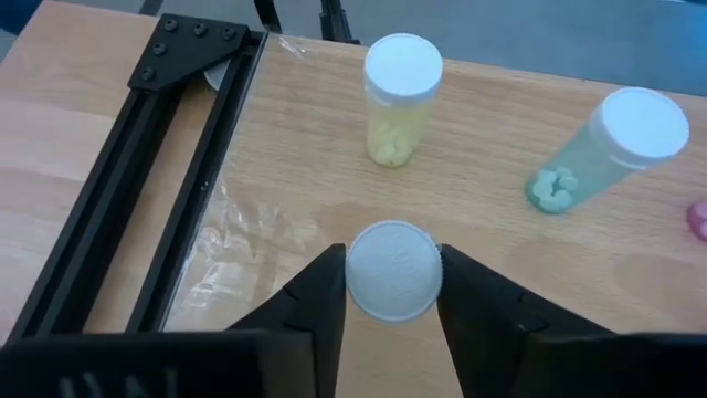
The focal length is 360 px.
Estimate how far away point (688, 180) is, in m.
0.172
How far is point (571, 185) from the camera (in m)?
0.148
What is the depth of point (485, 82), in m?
0.194
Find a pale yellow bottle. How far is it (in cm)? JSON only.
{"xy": [399, 100], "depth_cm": 12.2}
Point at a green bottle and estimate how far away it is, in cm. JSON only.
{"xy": [603, 149], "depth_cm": 11.7}
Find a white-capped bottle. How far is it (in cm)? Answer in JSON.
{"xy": [393, 271], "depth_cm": 9.4}
